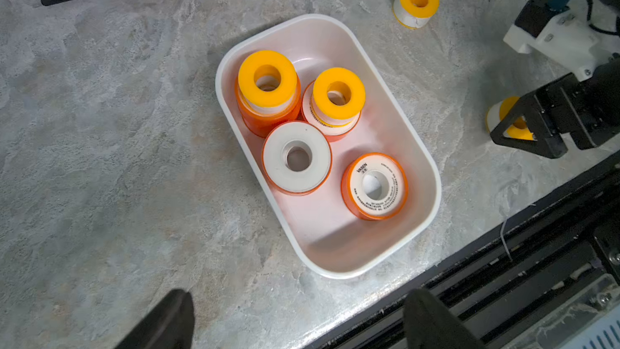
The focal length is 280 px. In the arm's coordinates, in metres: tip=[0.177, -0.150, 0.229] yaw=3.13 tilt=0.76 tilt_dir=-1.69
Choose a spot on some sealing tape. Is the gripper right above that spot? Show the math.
Sealing tape: at (375, 180)
Spot straight below the gripper: (279, 250)
Offset right in the picture ~ 0.112 m
Offset up in the picture ~ 0.072 m
Picture right, in the arm's axes = (cos(yaw), sin(yaw)) = (cos(3.13), sin(3.13)) = (-1.000, 0.012)
Picture up, in the arm's axes = (-sin(yaw), cos(yaw)) = (-0.012, -1.000)
Move = offset right * picture right + offset up * picture up = 0.112 * (-1.000, 0.012) + 0.072 * (-0.012, -1.000) = (-0.113, -0.071) m
Target = tip + move = (0.177, -0.150) + (-0.113, -0.071) = (0.064, -0.221) m
Distance to move = sqrt((-0.113)**2 + (-0.071)**2) = 0.133 m
Lined up (within 0.02 m)? 0.133 >= 0.02, so no
